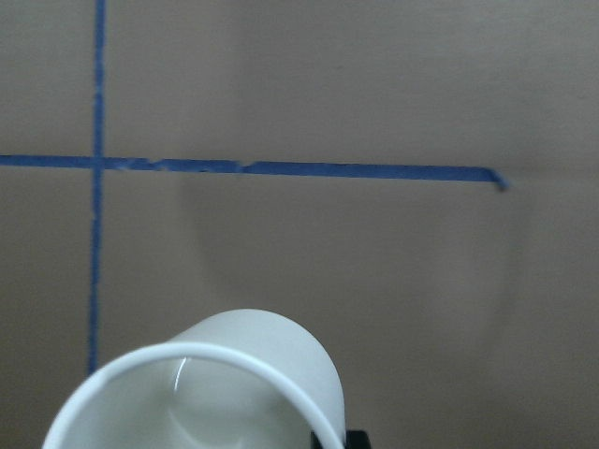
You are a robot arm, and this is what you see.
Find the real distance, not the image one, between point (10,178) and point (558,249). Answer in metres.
0.438
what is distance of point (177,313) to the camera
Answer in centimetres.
34.5
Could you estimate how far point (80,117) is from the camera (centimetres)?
36.3
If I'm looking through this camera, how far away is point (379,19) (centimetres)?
30.8
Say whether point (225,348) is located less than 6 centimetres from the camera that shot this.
No.
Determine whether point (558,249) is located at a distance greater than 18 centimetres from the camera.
Yes.
